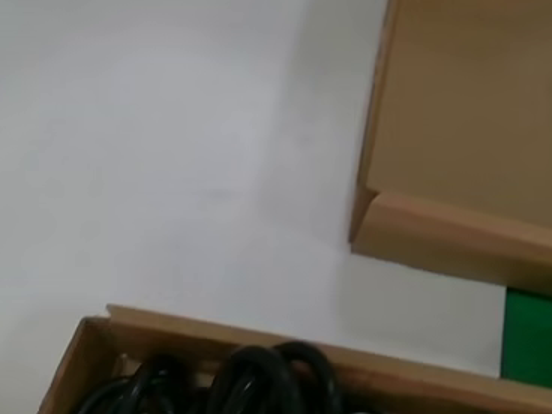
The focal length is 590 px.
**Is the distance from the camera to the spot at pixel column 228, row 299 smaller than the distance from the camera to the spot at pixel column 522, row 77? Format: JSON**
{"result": true}

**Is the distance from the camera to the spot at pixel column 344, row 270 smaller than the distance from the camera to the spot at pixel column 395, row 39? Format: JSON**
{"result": true}

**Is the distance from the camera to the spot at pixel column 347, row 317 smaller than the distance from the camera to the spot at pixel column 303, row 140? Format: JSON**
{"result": true}

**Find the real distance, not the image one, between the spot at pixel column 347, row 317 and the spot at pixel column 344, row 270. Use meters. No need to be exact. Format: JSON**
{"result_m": 0.02}

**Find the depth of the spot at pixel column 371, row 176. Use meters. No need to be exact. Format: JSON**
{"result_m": 0.31}

